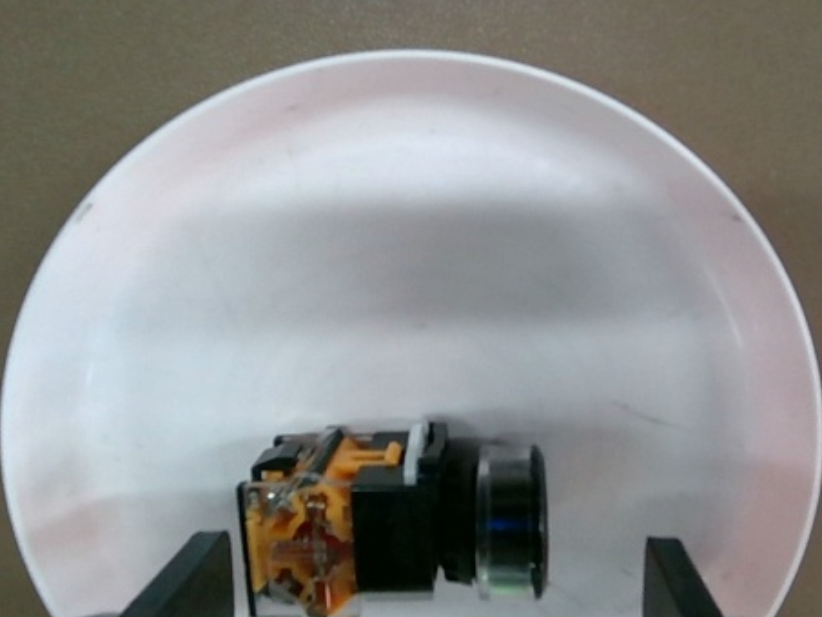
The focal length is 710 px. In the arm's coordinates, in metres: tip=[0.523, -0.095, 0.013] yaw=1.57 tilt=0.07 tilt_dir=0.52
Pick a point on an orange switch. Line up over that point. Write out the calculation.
Orange switch: pixel (385, 525)
Spot straight below the gripper: (444, 554)
Offset right in the picture ~ -0.012 m
Offset up in the picture ~ 0.014 m
Picture right, in the arm's axes = (cos(yaw), sin(yaw)) = (cos(1.57), sin(1.57)) = (0.001, 1.000)
Picture up, in the arm's axes = (-sin(yaw), cos(yaw)) = (-1.000, 0.001)
Move = offset right * picture right + offset up * picture up = -0.012 * (0.001, 1.000) + 0.014 * (-1.000, 0.001) = (-0.014, -0.012) m
New position = tip + move = (0.523, -0.095) + (-0.014, -0.012) = (0.509, -0.107) m
Length of the move = sqrt((-0.014)**2 + (-0.012)**2) = 0.018 m
Lined up before moving (within 0.02 m)? 0.018 < 0.02, so yes
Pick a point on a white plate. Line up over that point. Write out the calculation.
White plate: pixel (412, 224)
Spot straight below the gripper: (444, 554)
Offset right in the picture ~ -0.006 m
Offset up in the picture ~ 0.076 m
Picture right, in the arm's axes = (cos(yaw), sin(yaw)) = (cos(1.57), sin(1.57)) = (0.001, 1.000)
Picture up, in the arm's axes = (-sin(yaw), cos(yaw)) = (-1.000, 0.001)
Move = offset right * picture right + offset up * picture up = -0.006 * (0.001, 1.000) + 0.076 * (-1.000, 0.001) = (-0.076, -0.006) m
New position = tip + move = (0.523, -0.095) + (-0.076, -0.006) = (0.447, -0.101) m
Length of the move = sqrt((-0.076)**2 + (-0.006)**2) = 0.076 m
Lined up before moving (within 0.02 m)? 0.076 >= 0.02, so no
